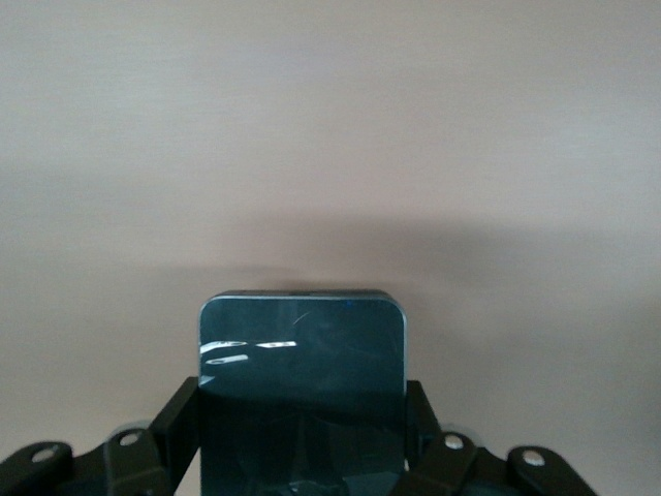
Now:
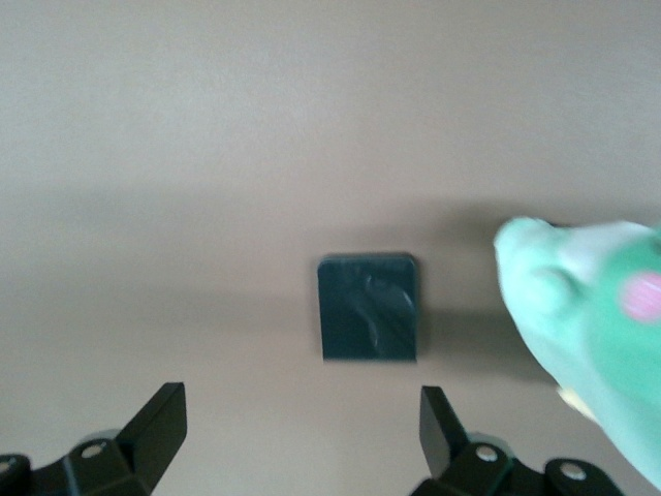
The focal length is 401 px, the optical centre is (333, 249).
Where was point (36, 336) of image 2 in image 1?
[77, 432]
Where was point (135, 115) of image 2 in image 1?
[330, 98]
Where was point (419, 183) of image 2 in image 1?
out of view
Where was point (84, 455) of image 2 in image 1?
on the gripper
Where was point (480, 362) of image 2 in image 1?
out of view
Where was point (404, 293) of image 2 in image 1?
out of view
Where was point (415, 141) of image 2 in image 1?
out of view
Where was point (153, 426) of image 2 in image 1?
on the gripper
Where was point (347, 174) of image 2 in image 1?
[634, 222]
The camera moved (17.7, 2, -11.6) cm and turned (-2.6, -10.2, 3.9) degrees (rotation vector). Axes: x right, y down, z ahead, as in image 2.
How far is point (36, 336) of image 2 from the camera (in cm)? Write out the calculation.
Same point in image 1: (77, 432)
Lens distortion: small
Corrected for the turn = (77, 432) rotated by (2.6, 10.2, -3.9) degrees = (182, 409)
Disparity in x = 182 - 36 = 146 px
Pixels from centre = 182 - 333 = -151 px
Depth = (focal length * move right - pixels from centre * move ahead) / disparity = (401 * 17.7 - (-151) * (-11.6)) / 146 = (7097.7 - 1751.6) / 146 = 5346.1 / 146 = 36.6 cm
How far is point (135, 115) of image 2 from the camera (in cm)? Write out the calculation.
Same point in image 1: (330, 98)
Lens distortion: small
Corrected for the turn = (330, 98) rotated by (2.6, 10.2, -3.9) degrees = (391, 73)
Disparity in x = 391 - 135 = 256 px
Pixels from centre = 391 - 333 = 58 px
Depth = (focal length * move right - pixels from centre * move ahead) / disparity = (401 * 17.7 - 58 * (-11.6)) / 256 = (7097.7 - (-672.8)) / 256 = 7770.5 / 256 = 30.4 cm
